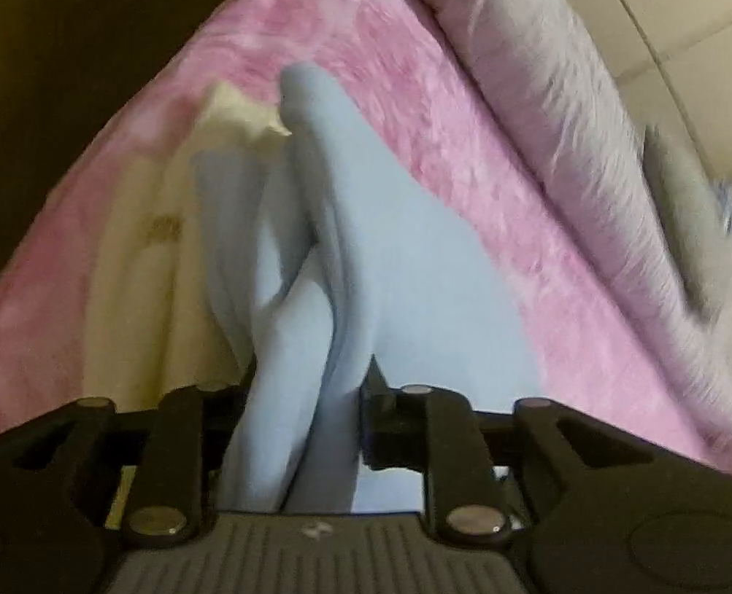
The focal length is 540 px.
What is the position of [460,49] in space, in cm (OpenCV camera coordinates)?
(12.1, -30.1, 60.9)

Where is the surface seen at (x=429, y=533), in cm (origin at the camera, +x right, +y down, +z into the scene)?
(0.9, 3.1, 6.5)

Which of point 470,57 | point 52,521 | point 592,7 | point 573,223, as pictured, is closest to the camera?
point 52,521

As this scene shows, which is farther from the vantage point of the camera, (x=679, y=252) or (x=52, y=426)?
(x=679, y=252)

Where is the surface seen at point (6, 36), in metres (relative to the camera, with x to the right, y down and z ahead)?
(-0.612, -0.434, 0.696)

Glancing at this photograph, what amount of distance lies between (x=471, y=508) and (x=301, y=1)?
428 millimetres

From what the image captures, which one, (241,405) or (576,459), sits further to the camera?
(241,405)

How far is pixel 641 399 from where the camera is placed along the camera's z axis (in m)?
0.822

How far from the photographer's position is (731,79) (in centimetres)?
170.2

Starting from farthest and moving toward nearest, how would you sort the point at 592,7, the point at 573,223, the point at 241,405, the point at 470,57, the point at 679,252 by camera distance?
1. the point at 592,7
2. the point at 679,252
3. the point at 573,223
4. the point at 470,57
5. the point at 241,405

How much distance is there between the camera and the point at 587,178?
688mm

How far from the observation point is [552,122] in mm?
639

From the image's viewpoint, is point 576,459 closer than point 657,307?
Yes

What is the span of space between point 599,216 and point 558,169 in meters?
0.105

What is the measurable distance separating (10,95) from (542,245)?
32.86 inches

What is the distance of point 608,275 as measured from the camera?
2.633ft

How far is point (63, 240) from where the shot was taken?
0.198 meters

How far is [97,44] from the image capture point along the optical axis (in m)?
0.842

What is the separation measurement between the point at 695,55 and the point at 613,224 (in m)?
1.577

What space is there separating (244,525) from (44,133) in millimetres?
883

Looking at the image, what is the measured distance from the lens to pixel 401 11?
1.759 feet

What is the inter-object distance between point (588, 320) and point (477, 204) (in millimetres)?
287

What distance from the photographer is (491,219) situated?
55.5 centimetres
